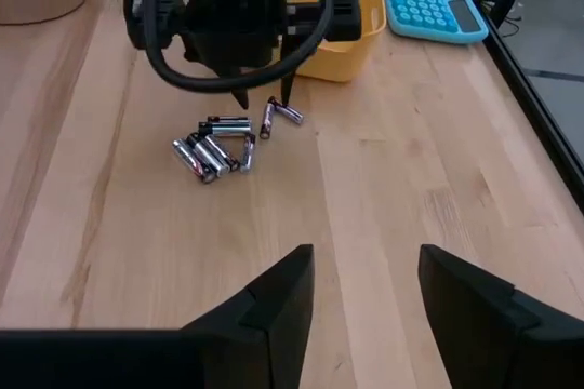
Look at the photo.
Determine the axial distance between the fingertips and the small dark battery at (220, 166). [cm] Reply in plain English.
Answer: Roughly 20.8 centimeters.
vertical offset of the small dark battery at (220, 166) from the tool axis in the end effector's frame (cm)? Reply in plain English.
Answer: Shift 2.9 centimeters down.
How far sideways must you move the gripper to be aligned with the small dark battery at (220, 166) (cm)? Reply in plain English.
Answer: Should be 11.5 centimeters to the left.
